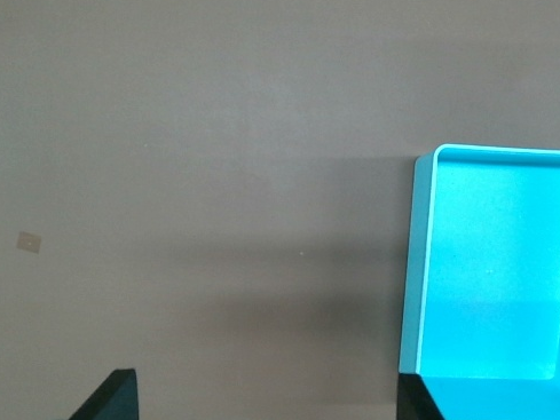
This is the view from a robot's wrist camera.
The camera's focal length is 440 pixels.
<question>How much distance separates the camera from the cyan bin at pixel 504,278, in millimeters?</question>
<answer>It's about 572 mm away.</answer>
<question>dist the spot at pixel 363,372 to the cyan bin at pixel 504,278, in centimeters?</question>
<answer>It's about 22.6 cm.</answer>
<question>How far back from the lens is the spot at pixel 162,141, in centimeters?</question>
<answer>It's roughly 56.7 cm from the lens.</answer>
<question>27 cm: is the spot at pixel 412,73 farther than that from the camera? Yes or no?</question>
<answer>Yes</answer>
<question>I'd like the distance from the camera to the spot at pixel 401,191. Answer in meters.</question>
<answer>0.566 m, roughly.</answer>
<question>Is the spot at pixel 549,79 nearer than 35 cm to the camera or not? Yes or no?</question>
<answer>No</answer>
